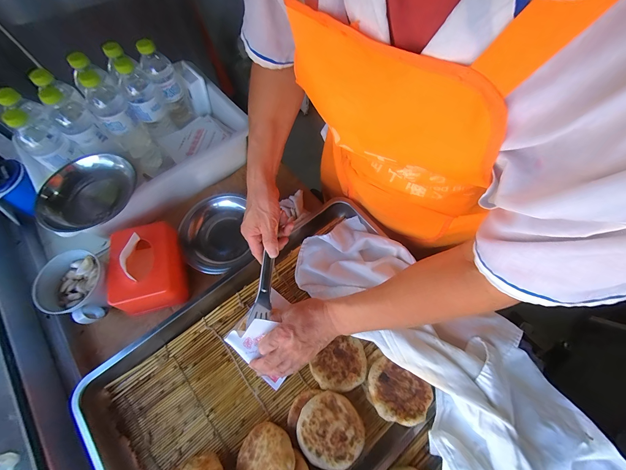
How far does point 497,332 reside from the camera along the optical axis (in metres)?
0.418

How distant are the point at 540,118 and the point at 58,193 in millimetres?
657

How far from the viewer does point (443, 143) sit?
20.6cm

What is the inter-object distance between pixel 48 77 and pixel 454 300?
73.9 centimetres

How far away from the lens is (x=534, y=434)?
0.376 meters

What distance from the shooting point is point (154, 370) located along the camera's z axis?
456 mm

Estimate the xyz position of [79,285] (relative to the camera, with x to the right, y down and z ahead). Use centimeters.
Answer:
(-42.0, 9.2, 47.4)

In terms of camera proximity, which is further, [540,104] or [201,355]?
[201,355]

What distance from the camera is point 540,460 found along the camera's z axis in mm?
360

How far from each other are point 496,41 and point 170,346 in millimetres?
566

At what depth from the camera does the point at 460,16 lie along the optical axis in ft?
0.468

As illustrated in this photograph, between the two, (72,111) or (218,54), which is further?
(218,54)

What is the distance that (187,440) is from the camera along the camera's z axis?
0.417 metres

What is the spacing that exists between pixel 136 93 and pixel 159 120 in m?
0.074

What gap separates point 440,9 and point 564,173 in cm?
12.0

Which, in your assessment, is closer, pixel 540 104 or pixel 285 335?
pixel 540 104

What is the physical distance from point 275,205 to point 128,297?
0.292 m

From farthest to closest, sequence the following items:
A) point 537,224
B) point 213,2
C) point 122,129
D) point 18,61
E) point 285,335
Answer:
1. point 213,2
2. point 18,61
3. point 122,129
4. point 285,335
5. point 537,224

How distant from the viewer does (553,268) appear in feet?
0.686

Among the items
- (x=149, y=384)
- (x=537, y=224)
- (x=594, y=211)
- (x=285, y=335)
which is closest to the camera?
(x=594, y=211)

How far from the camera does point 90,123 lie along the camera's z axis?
49.3 centimetres

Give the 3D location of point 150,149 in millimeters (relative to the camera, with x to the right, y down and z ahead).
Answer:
(-379, -199, 617)

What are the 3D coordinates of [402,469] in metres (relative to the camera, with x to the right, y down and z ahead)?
(0.132, 0.345, 0.388)
